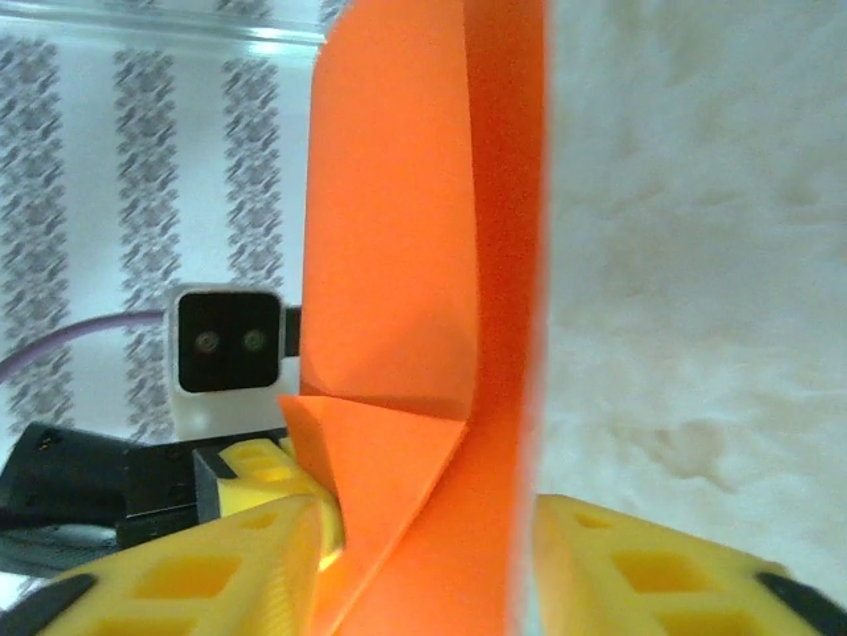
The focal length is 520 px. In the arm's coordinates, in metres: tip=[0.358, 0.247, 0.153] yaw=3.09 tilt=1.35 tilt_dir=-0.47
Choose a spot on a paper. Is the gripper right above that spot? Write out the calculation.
Paper: at (397, 239)
Where the gripper would land: right of the image
Offset right in the image ≈ -0.033 m
Offset up in the image ≈ 0.054 m
Image right, in the arm's axes = (cos(yaw), sin(yaw)) = (cos(3.09), sin(3.09)) = (-0.999, 0.052)
Image up, in the arm's axes = (-sin(yaw), cos(yaw)) = (-0.052, -0.999)
Move = offset right · image right + offset up · image up = -0.033 · (-0.999, 0.052) + 0.054 · (-0.052, -0.999) = (0.030, -0.056) m
Target = tip + move = (0.358, 0.247) + (0.030, -0.056) = (0.388, 0.191) m
Distance to move = √(0.030² + (-0.056)²) = 0.064 m
Lined up (within 0.02 m)? 0.064 ≥ 0.02, so no
